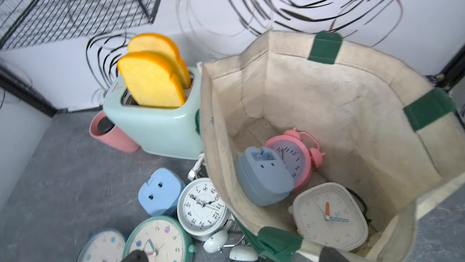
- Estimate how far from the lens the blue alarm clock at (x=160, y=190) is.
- The camera is 16.7 in from the blue alarm clock at (x=160, y=190).
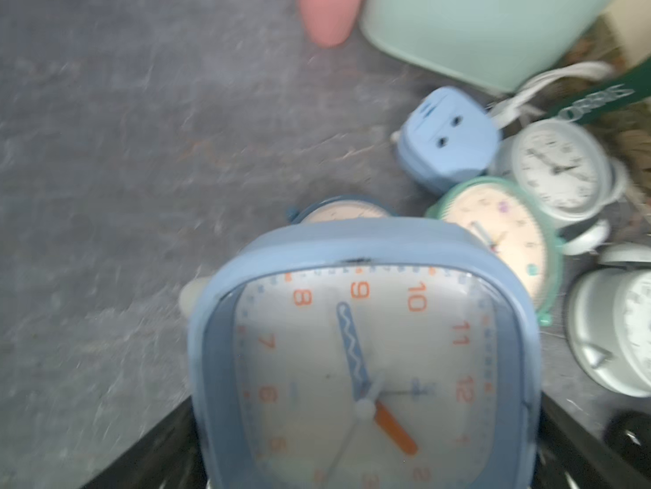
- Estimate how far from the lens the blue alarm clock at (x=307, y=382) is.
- The camera is 3.2 in from the blue alarm clock at (x=307, y=382).
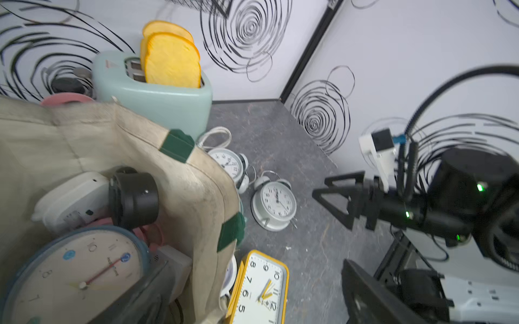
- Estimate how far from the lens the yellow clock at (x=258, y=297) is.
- The camera is 13.4 in from the yellow clock at (x=258, y=297).
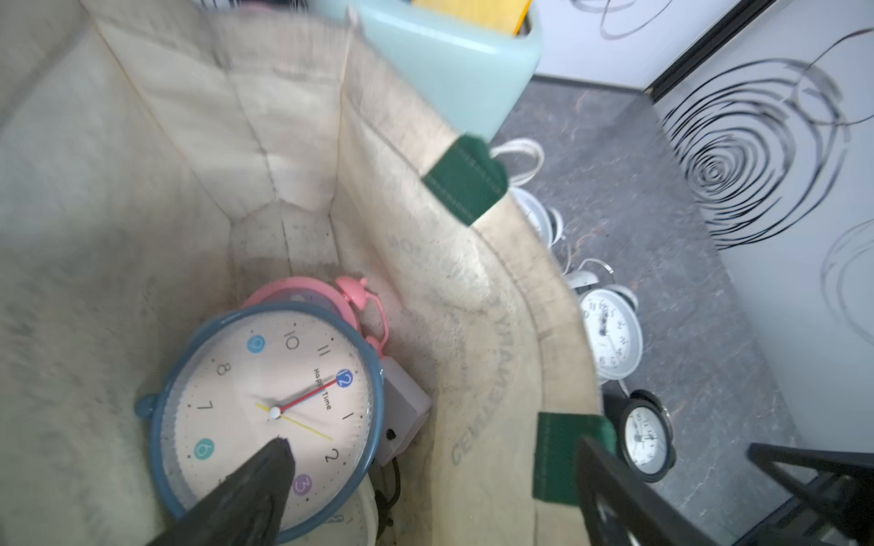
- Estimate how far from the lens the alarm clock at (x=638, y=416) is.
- The camera is 14.3 in from the alarm clock at (x=638, y=416).
